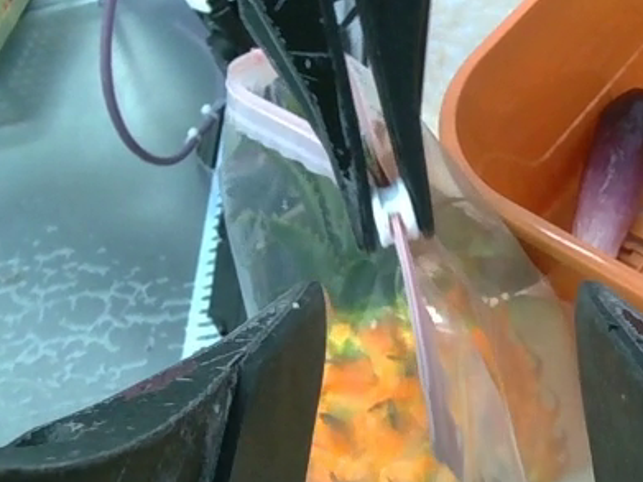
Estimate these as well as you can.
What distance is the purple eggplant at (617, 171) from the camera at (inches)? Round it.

Roughly 16 inches

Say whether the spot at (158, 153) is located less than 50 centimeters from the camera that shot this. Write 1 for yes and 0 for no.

0

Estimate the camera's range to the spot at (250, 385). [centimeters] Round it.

Roughly 10 centimeters

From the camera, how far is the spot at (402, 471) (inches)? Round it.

Roughly 9 inches

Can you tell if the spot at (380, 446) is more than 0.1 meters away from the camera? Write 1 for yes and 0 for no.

1

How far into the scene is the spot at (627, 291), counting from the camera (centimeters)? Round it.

Roughly 26 centimeters

